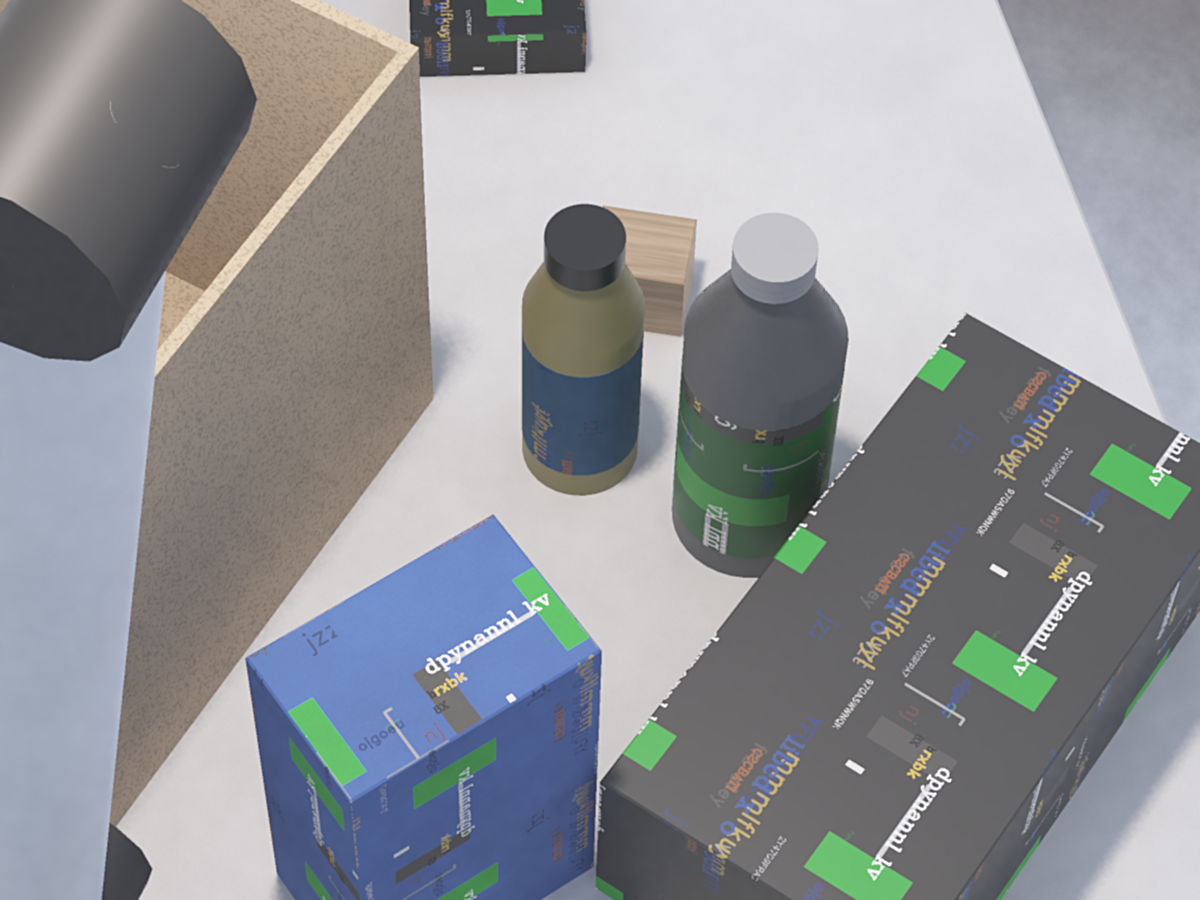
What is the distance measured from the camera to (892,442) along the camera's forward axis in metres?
1.226

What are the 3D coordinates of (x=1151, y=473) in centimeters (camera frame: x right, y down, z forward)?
(20.2, 0.9, 122.0)

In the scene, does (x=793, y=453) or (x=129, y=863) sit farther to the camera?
(x=793, y=453)

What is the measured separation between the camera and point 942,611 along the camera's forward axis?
1187 mm

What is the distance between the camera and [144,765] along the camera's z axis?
1.230 metres

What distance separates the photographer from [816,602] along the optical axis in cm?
118.8

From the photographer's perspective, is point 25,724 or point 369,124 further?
point 369,124

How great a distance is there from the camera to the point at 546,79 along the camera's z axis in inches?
56.13

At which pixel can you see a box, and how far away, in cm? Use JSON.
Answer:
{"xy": [433, 734], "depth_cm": 107.0}

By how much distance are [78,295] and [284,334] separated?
1.513 feet

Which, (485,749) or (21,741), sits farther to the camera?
(485,749)

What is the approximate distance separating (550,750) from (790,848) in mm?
90

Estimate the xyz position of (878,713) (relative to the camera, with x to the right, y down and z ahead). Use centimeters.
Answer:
(9.7, 9.2, 116.5)

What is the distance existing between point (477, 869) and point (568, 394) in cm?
19.3

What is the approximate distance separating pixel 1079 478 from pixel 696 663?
16.2cm

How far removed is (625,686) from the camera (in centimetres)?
126.8

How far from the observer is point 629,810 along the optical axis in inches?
45.34

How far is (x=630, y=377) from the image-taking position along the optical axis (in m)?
1.259
